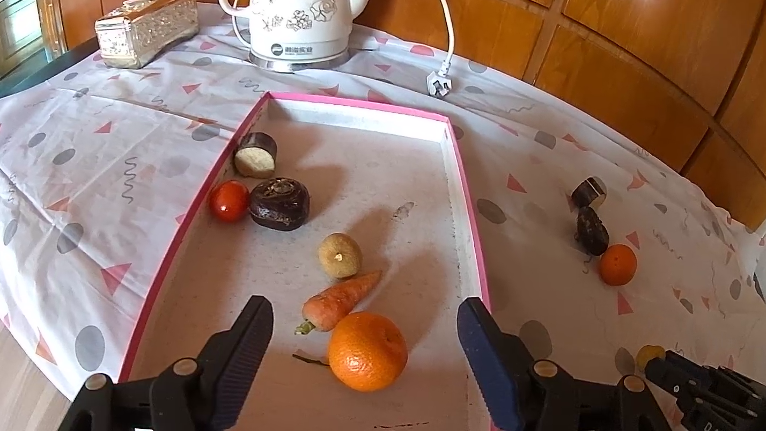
Along the camera's viewing axis, the yellowish fruit near (338, 252) is one hundred ninety-four millimetres out.
The camera is separated from the white kettle by three hundred forty-nine millimetres.
The physical width of the yellowish fruit near (338, 252) comes out to twenty-six millimetres.
A string stretched from the tomato near (228, 199) to the yellowish fruit near (338, 252) would measure eighty-four millimetres.
Of the tomato and the pink-rimmed tray, nearest the camera position is the tomato.
